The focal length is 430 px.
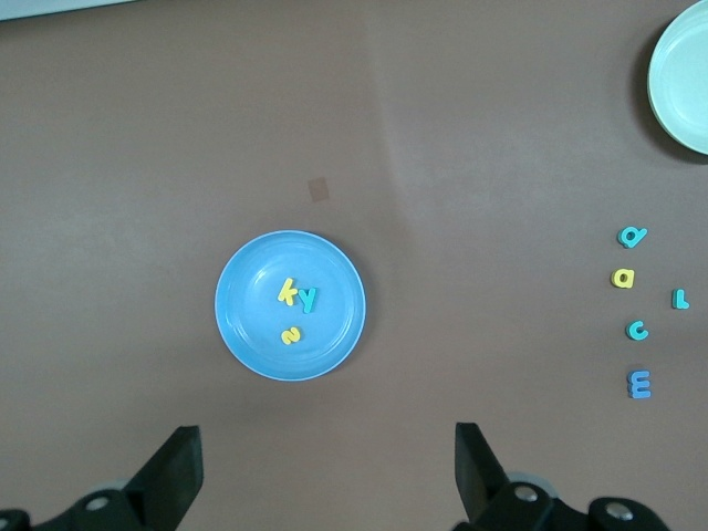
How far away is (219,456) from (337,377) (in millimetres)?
203

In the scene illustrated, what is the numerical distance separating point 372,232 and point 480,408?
28.0cm

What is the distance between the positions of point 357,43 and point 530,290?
39.8 cm

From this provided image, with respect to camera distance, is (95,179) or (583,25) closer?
(583,25)

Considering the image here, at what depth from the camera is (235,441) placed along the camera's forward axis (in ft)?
1.957

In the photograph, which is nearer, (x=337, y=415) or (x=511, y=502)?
(x=511, y=502)

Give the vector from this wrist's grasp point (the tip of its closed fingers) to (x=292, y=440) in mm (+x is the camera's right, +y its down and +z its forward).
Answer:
(-80, 174, 429)

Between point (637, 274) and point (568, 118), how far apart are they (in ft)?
0.739

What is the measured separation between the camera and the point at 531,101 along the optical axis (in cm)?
55.6

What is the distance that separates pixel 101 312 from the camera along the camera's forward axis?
594 millimetres

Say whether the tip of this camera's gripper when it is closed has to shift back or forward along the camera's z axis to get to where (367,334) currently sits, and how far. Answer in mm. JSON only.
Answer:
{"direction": "forward", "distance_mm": 416}

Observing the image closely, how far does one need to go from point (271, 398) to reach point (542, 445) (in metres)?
0.376

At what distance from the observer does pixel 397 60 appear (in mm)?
560

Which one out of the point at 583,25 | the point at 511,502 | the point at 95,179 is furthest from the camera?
the point at 95,179

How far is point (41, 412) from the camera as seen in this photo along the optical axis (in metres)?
0.606

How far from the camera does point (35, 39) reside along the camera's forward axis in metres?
0.577

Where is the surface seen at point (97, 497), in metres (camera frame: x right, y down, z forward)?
(-0.064, 0.056, 0.104)

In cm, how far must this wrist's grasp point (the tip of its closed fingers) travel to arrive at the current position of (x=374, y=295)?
41.6

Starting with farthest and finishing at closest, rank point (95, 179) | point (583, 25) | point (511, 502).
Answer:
point (95, 179) → point (583, 25) → point (511, 502)

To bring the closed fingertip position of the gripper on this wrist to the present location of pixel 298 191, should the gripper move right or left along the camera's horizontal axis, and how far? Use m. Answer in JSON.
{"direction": "left", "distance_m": 0.069}

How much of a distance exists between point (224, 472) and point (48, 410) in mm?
267

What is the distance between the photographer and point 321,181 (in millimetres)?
573

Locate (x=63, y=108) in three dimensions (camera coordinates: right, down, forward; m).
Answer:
(-0.402, -0.221, 0.581)

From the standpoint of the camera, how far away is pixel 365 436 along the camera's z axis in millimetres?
588

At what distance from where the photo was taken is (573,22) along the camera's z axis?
54.9 centimetres

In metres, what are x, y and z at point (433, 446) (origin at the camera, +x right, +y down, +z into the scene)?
(0.104, 0.241, 0.585)
